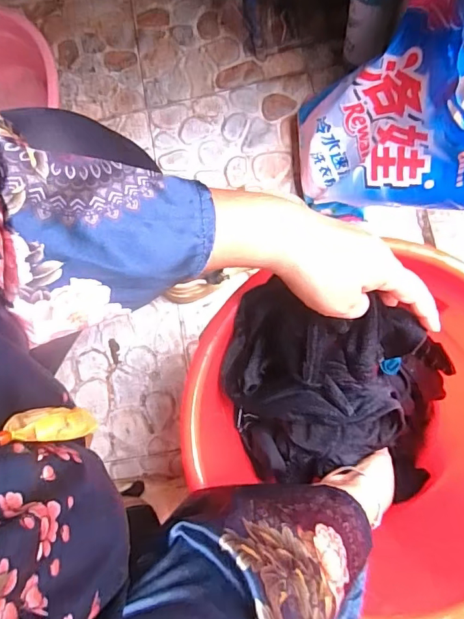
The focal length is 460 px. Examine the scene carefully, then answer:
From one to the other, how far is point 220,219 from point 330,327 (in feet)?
0.471

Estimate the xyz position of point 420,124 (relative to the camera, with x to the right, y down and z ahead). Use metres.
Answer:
(0.240, -0.240, 0.567)

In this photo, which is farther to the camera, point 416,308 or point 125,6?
point 125,6

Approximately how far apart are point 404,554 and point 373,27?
0.705 meters

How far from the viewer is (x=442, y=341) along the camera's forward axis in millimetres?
561

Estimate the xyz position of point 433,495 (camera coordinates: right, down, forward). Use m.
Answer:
(0.232, 0.210, 0.546)

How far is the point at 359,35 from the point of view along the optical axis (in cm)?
69.2

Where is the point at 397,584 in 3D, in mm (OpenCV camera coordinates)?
(163, 267, 475)

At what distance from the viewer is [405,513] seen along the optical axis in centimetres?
55.8

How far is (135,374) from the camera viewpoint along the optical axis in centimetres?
75.5

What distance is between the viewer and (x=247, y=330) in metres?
0.429

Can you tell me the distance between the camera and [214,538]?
284 mm

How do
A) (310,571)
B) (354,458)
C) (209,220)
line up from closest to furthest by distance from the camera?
(209,220) < (310,571) < (354,458)

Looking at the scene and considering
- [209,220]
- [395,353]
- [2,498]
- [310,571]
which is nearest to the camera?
[2,498]

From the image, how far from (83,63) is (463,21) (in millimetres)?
672

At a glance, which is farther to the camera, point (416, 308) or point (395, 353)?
point (395, 353)

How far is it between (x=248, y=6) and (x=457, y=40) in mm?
476

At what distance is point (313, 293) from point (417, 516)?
1.236 ft

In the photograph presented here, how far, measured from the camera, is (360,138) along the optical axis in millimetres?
641

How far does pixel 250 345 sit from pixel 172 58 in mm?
645

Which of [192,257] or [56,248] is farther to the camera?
[192,257]

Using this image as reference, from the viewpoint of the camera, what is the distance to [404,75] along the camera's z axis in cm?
57.4

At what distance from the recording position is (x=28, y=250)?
0.771ft
